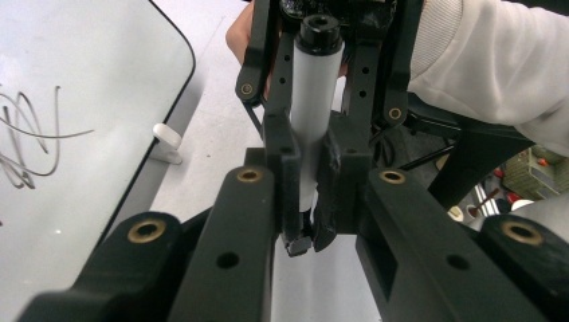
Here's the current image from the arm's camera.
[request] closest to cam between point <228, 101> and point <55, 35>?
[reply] point <55, 35>
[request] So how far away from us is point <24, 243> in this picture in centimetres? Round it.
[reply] 14
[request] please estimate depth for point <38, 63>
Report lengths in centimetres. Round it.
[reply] 17
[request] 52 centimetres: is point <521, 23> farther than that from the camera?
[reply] no
